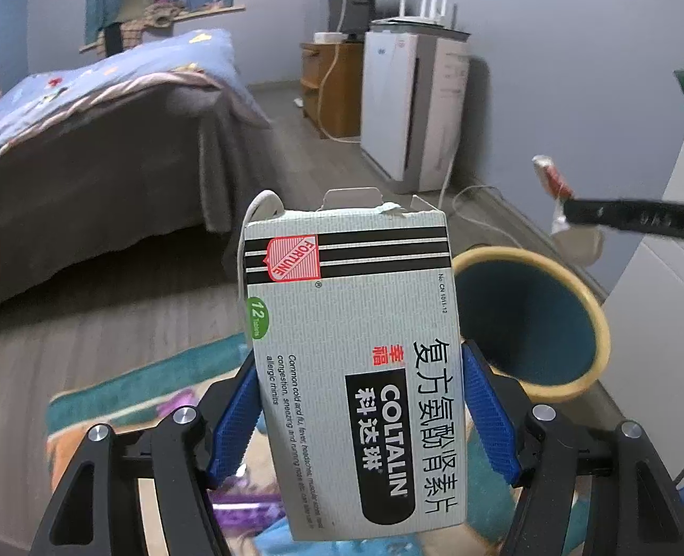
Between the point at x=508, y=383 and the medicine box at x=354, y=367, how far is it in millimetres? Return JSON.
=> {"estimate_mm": 48}
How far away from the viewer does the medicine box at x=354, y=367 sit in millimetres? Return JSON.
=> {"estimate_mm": 101}
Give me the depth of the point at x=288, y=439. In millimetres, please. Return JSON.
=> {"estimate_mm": 97}
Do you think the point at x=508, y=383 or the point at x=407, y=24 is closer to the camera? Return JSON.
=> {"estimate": "point at x=508, y=383"}
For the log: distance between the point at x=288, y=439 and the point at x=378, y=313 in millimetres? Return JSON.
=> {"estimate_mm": 52}
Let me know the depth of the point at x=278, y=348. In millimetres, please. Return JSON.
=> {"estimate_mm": 101}
